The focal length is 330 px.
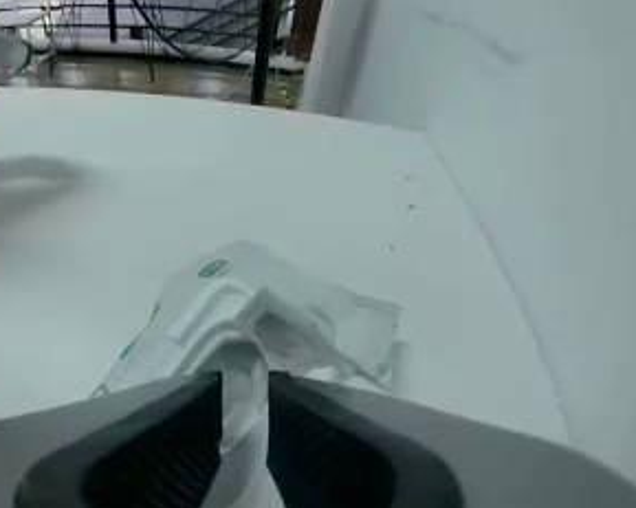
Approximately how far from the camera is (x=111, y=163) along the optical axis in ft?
0.805

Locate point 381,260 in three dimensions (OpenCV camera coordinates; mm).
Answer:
(46, 5, 246)

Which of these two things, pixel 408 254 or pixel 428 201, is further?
pixel 428 201

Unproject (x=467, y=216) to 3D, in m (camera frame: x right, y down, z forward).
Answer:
(0.142, -0.033, 0.311)

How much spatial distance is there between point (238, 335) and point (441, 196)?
26.5 cm

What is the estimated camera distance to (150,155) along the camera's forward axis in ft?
0.874

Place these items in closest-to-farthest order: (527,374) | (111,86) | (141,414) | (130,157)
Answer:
(141,414), (527,374), (130,157), (111,86)

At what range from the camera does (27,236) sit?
0.176 meters

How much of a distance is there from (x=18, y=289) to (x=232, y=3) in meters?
3.059

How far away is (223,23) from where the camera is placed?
2377mm

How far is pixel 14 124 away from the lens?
0.246 m

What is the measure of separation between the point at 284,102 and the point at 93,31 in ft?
5.714

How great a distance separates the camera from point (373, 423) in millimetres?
82

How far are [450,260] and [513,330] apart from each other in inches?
2.76

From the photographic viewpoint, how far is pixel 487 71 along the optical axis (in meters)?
0.300

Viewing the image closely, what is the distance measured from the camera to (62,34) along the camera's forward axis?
1.794 m

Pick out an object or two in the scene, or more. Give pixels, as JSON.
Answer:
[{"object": "opened pack", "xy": [273, 295]}]

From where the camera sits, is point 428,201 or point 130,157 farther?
point 428,201
